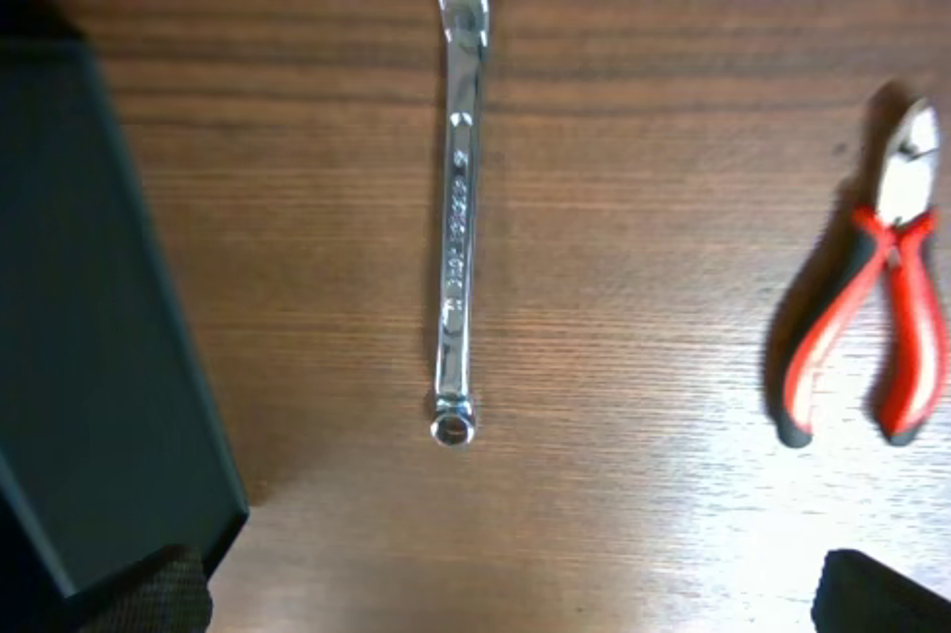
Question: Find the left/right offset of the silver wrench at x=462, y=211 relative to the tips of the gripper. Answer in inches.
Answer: 0.6 inches to the left, approximately.

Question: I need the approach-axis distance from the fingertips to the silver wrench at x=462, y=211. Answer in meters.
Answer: The silver wrench at x=462, y=211 is 0.127 meters ahead.

